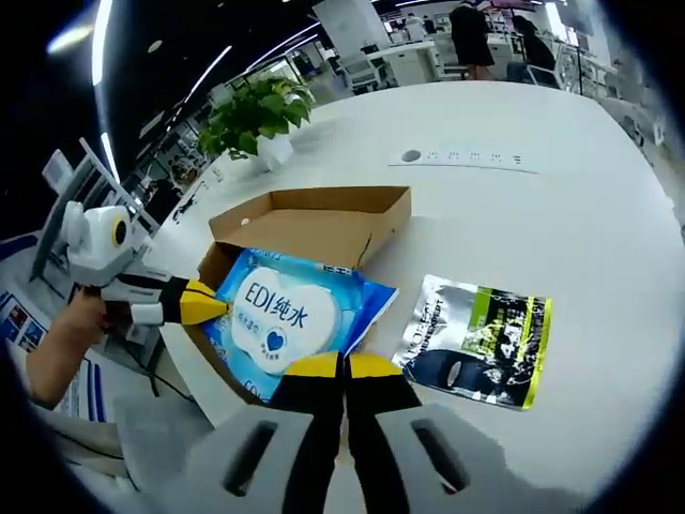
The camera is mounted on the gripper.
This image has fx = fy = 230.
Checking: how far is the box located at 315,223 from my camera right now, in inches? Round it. 13
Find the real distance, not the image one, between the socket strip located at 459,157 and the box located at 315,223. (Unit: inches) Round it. 11
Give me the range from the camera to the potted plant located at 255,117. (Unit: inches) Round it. 20
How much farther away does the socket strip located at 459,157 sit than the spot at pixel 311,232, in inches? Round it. 2
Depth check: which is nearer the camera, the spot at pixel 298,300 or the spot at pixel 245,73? spot at pixel 298,300
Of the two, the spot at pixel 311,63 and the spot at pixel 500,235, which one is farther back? spot at pixel 311,63
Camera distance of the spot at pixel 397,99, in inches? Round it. 26
